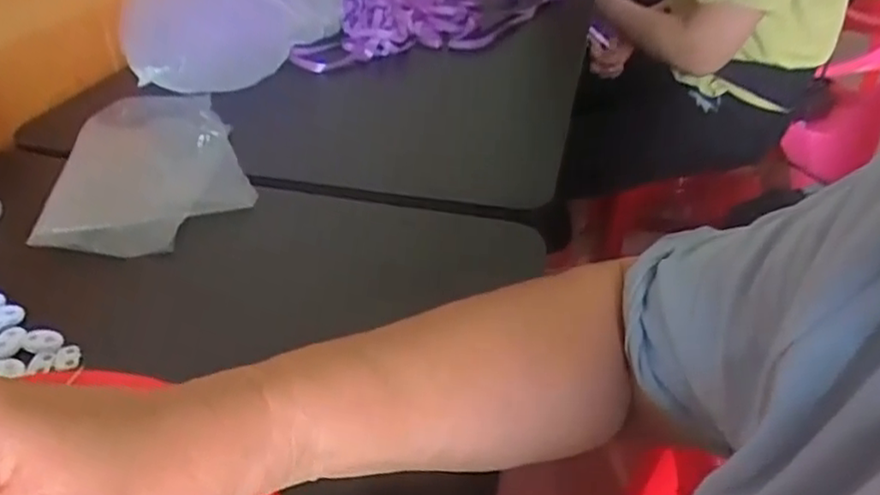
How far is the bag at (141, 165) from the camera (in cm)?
55.0
